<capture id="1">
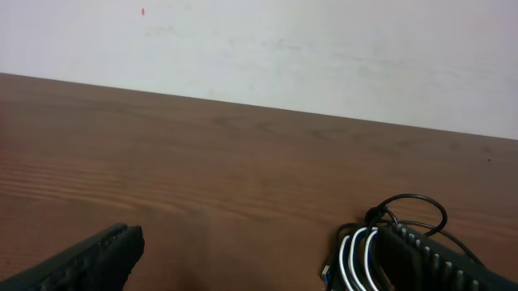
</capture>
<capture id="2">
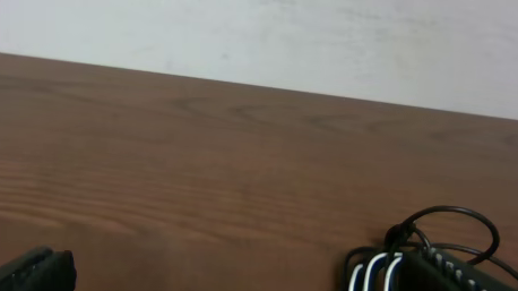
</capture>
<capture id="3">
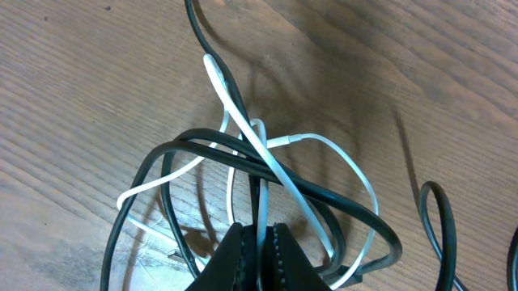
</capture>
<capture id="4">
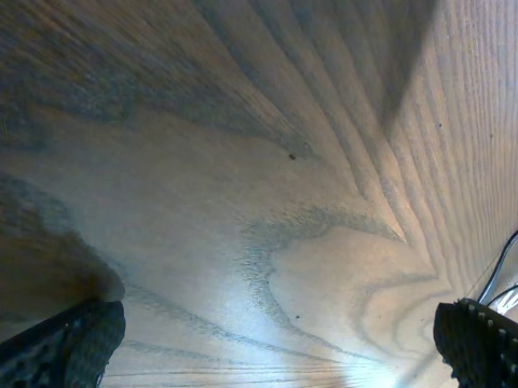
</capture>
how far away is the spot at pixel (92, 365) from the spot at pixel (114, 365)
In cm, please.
Approx. 2.8 centimeters
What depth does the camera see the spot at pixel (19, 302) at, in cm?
Approx. 8.3 centimeters
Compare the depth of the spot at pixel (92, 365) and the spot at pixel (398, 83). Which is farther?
The spot at pixel (398, 83)
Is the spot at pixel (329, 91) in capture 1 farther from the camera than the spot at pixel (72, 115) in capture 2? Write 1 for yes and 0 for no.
1
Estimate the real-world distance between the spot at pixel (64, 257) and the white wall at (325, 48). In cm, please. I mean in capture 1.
Approx. 56.6 centimeters
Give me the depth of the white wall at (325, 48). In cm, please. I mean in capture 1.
Approx. 54.8 centimeters
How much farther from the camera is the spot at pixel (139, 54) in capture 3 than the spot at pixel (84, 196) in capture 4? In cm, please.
11.0 centimeters
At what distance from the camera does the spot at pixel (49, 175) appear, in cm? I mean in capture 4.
Approx. 7.1 centimeters
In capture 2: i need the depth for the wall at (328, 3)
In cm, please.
Approx. 55.1 centimeters
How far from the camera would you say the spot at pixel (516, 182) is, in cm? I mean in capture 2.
Approx. 49.5 centimeters
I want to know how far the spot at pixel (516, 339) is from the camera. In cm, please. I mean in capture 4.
Approx. 6.7 centimeters
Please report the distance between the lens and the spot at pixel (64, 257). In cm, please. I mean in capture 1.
Approx. 6.6 centimeters
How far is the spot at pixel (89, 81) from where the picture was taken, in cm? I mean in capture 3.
Approx. 18.6 centimeters
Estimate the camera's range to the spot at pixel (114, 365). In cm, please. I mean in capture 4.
Approx. 11.4 centimeters
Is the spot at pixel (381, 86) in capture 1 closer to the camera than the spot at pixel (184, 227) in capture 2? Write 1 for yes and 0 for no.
0
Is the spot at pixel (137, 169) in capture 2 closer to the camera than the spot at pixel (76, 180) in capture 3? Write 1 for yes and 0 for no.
0
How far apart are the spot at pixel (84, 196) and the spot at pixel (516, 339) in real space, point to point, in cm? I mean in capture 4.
Approx. 9.4 centimeters
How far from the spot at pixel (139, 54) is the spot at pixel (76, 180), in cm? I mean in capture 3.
Approx. 10.0 centimeters
